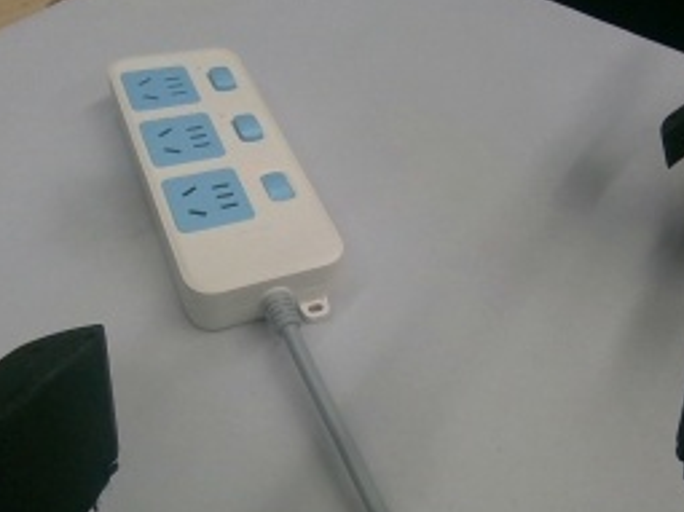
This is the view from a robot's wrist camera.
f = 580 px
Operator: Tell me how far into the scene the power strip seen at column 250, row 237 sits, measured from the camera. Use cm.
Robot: 24.9 centimetres.
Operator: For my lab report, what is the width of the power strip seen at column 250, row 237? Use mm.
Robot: 71 millimetres.
